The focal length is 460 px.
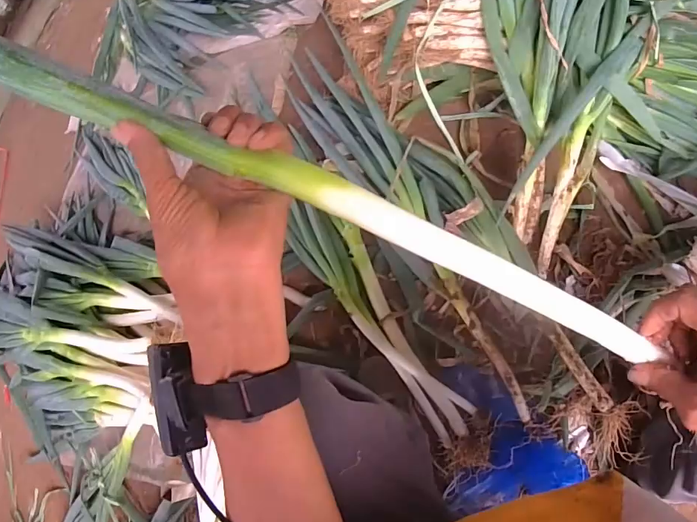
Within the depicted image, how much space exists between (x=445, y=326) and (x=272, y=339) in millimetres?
563

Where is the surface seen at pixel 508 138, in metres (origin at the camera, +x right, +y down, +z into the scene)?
(0.304, -0.250, 0.851)

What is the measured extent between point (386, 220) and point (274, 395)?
0.122m

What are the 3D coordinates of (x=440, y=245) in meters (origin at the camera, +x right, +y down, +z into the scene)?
(0.057, -0.010, 0.279)

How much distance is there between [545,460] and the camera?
23.45 inches

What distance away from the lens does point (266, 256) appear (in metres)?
0.253

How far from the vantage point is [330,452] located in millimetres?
294

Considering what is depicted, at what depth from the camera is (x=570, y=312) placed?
277 mm

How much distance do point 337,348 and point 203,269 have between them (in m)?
0.623

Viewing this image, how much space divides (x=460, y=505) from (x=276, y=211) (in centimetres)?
62.4

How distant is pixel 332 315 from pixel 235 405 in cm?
59.1

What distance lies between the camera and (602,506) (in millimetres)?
362

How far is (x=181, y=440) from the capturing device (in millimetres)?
263

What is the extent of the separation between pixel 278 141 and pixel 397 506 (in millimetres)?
260

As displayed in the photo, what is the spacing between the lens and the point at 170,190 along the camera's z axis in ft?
0.803

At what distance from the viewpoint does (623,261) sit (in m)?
0.696

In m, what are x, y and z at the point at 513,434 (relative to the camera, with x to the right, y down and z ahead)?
(0.249, 0.272, 0.642)

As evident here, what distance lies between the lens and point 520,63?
68.0 centimetres
